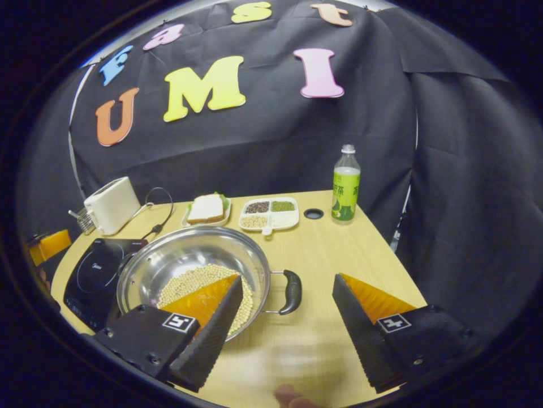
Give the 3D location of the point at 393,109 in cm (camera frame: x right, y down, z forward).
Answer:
(48.7, -44.8, 52.5)

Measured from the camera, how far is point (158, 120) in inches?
23.33

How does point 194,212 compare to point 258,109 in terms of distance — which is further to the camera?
point 258,109

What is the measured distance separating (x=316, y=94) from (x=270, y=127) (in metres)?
0.232

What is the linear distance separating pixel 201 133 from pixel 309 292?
0.701 m

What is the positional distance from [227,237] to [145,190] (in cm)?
68.3

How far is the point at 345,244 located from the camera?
1.154 ft

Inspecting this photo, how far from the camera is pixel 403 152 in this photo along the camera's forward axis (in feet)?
1.996

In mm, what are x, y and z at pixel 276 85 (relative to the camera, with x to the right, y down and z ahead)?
(6, -504, 546)

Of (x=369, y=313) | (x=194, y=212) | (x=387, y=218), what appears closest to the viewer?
(x=369, y=313)

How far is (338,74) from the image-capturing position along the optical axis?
19.46 inches

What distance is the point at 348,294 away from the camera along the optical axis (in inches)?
3.98

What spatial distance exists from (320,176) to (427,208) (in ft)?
1.603

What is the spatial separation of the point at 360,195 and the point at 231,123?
2.066ft

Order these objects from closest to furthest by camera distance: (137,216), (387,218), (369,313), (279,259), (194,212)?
1. (369,313)
2. (279,259)
3. (194,212)
4. (137,216)
5. (387,218)

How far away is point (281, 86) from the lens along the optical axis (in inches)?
21.57

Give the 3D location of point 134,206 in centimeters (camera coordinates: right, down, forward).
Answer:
(-56.5, 0.7, 59.3)

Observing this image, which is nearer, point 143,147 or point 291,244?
point 291,244

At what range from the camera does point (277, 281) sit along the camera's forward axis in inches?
11.52

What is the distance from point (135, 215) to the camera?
57.8 cm

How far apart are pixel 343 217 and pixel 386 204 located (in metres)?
0.499

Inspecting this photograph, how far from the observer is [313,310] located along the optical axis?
22.7 cm

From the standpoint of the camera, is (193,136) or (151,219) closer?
(151,219)
